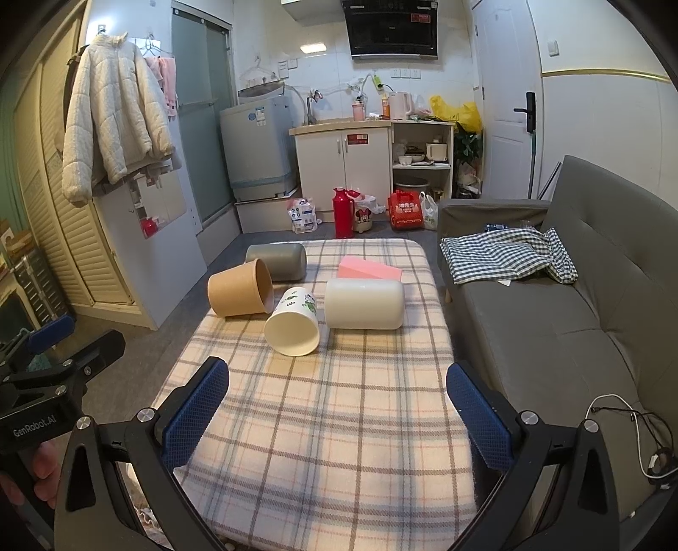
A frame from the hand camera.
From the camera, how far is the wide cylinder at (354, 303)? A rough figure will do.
33 cm
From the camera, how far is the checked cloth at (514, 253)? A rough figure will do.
78 cm
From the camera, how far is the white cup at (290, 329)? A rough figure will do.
32 cm
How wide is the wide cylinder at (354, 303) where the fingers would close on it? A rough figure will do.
7 cm
